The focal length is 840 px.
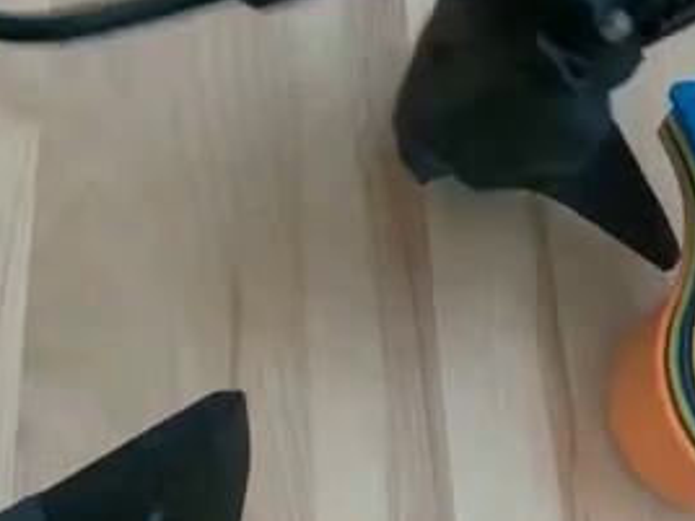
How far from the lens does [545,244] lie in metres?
0.32

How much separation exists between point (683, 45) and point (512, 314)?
0.15m

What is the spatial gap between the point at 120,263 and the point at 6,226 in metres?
0.04

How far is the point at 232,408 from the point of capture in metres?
0.10

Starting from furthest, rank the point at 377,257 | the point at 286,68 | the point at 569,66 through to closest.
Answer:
the point at 286,68, the point at 377,257, the point at 569,66

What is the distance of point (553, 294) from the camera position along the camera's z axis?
0.31 metres

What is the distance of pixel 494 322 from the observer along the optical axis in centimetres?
30.3

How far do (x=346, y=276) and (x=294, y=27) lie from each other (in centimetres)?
10.8

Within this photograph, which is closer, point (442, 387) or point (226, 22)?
point (442, 387)

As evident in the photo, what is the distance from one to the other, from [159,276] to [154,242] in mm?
13

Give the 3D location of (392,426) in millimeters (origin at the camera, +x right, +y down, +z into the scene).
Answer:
(16, 57, 285)

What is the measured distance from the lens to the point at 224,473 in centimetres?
9.4

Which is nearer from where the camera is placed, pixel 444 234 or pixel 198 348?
pixel 198 348

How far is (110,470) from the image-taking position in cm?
8.1

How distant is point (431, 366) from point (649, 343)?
74 mm

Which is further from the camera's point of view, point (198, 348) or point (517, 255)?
point (517, 255)

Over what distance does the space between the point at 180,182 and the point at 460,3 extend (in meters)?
0.12

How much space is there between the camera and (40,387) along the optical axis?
277 mm

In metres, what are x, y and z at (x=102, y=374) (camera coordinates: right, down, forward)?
(-0.080, 0.038, 0.280)

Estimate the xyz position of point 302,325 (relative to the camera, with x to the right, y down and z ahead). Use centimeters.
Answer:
(-1.5, 2.3, 29.4)

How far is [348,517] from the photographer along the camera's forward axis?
0.27 m

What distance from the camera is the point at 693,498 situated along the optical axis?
0.27 m

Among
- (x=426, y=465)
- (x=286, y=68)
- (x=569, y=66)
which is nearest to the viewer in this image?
(x=569, y=66)
